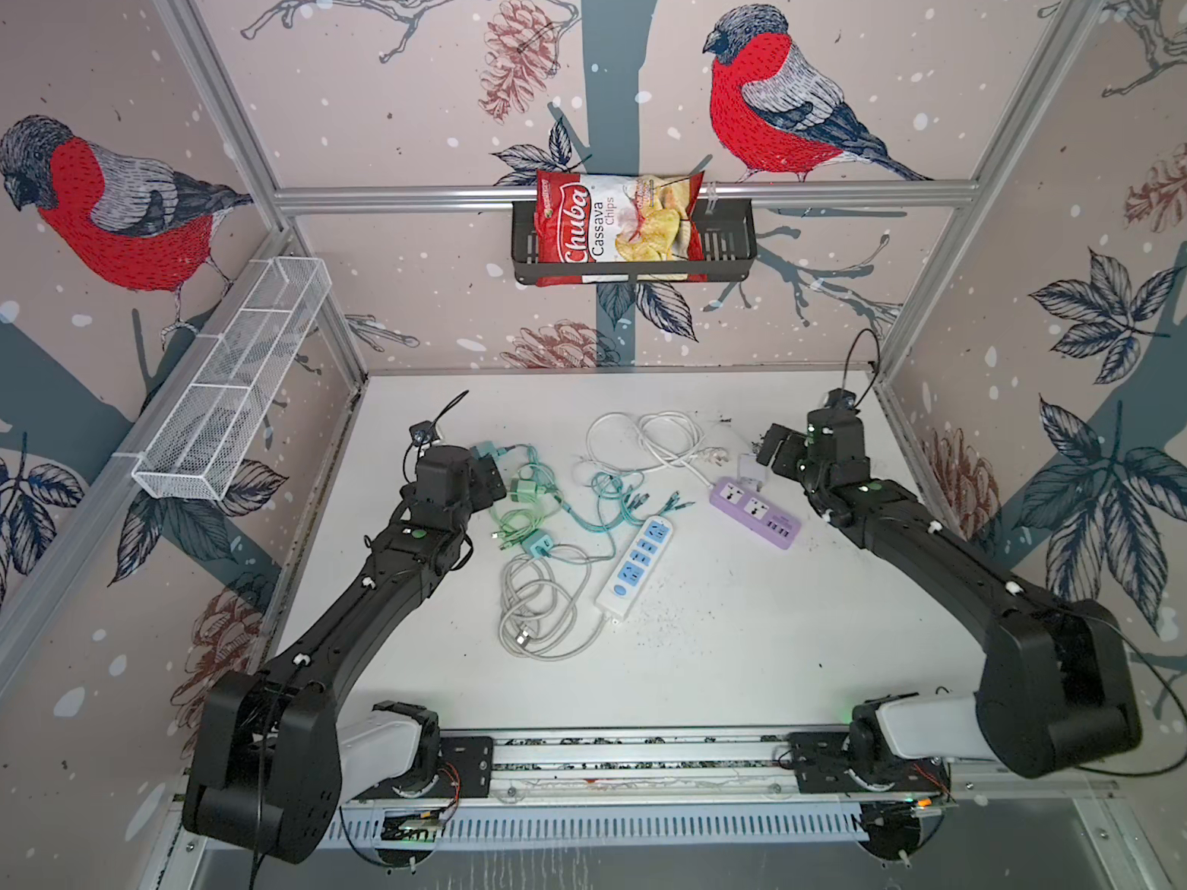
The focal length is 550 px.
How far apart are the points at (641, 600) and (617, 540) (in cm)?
11.5
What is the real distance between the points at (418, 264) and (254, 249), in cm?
27.8
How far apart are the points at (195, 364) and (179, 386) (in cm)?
3.9
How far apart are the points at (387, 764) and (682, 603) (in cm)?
48.5
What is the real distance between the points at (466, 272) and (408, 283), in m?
0.12
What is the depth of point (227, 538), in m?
0.85
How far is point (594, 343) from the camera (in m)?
1.25
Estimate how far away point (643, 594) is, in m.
0.90
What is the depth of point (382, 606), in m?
0.52
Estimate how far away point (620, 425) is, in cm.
113.8
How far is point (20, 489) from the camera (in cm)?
55.2
